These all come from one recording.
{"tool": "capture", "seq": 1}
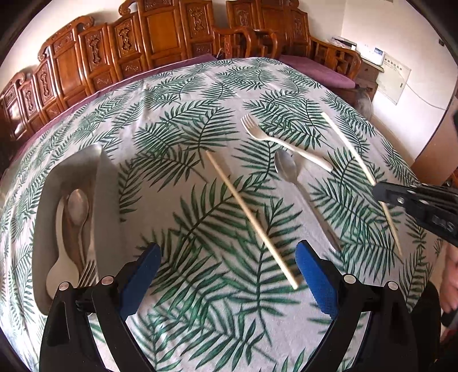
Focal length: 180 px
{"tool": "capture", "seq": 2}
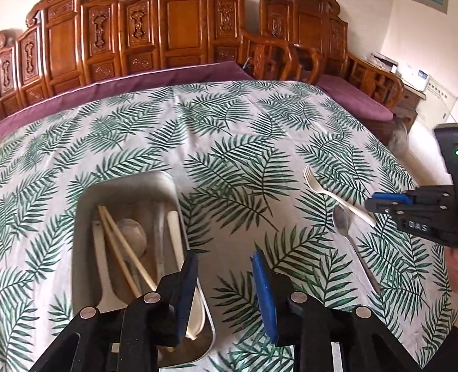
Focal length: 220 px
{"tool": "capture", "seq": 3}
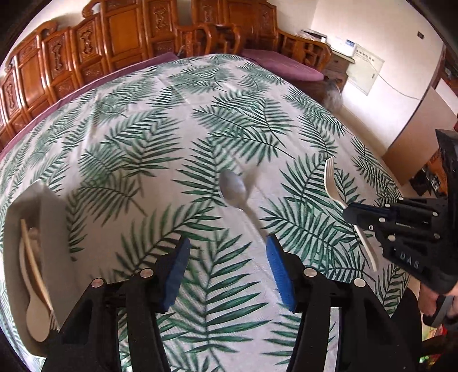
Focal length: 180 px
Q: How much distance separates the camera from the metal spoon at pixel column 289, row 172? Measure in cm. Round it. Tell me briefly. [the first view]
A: Looks like 21 centimeters.
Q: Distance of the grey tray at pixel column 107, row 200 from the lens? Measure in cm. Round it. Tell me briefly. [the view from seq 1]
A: Depth: 16 centimeters.
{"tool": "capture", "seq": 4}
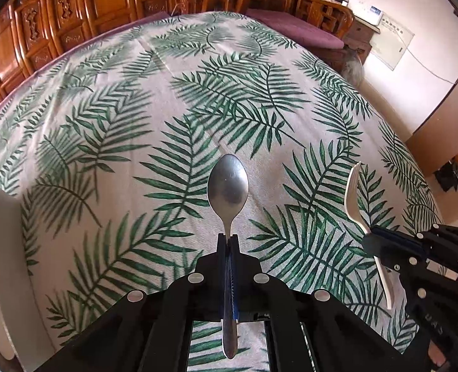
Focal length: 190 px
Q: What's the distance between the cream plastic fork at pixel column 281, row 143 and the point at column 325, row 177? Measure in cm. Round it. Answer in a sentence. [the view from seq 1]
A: The distance is about 8 centimeters.
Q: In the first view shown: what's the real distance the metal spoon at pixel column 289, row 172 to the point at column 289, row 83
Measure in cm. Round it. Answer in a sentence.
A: I'd say 33 centimeters.
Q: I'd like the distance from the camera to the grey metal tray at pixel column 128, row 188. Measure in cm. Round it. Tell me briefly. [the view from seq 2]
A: Depth: 25 centimeters.
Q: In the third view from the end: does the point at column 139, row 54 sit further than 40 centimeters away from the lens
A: yep
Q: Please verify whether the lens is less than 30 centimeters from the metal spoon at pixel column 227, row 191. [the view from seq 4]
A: yep
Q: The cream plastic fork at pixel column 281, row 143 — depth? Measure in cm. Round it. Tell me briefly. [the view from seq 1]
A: 24 centimeters, roughly.
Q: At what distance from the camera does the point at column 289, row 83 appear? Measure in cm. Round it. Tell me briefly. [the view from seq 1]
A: Around 38 centimeters.
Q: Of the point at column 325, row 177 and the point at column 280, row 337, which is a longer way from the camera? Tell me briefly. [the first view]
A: The point at column 325, row 177, I'd say.
